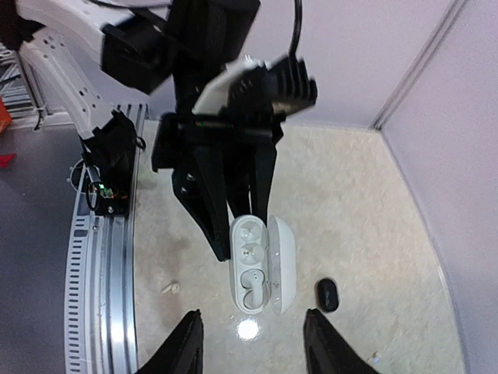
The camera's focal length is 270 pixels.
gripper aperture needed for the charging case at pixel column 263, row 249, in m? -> Around 0.04 metres across.
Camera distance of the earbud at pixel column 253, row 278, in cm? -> The earbud at pixel column 253, row 278 sits about 16 centimetres away.
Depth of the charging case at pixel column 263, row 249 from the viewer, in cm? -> Close to 17 centimetres.
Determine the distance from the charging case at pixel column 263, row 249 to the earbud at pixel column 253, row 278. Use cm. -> 2 centimetres
